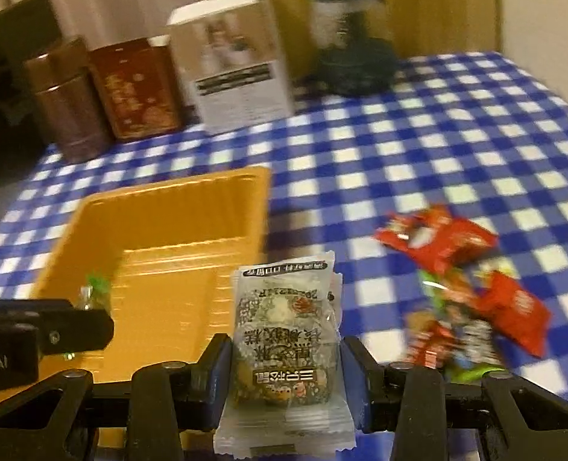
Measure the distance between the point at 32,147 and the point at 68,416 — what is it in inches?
38.96

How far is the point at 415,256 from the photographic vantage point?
0.38m

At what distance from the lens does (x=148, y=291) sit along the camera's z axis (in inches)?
17.08

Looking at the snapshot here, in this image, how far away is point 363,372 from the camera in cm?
10.3

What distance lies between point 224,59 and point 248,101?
0.07 meters

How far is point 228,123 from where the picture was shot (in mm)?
658

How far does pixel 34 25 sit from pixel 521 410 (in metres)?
1.12

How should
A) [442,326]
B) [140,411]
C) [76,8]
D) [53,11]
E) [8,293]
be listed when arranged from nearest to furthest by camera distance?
[140,411] < [442,326] < [8,293] < [53,11] < [76,8]

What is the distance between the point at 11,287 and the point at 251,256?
1.099 feet

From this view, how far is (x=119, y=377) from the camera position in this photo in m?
0.36

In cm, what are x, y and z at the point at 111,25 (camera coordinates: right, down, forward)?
(-63.3, -75.9, 145.6)

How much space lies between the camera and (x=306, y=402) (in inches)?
5.10

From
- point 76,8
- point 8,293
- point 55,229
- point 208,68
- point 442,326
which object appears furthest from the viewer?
point 76,8

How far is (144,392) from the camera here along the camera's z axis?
0.270ft

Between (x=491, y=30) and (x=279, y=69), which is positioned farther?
(x=491, y=30)

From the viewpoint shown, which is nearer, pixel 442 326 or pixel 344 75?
pixel 442 326

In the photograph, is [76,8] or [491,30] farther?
[76,8]

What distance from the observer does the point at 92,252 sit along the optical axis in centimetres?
45.5

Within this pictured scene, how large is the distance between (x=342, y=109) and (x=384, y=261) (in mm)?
318

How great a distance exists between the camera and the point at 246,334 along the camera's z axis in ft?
0.48

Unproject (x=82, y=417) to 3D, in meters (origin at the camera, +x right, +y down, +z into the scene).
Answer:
(-0.038, 0.035, 0.074)

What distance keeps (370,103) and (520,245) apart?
34.3 centimetres

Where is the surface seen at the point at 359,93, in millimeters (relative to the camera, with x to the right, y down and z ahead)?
(113, -208, 656)
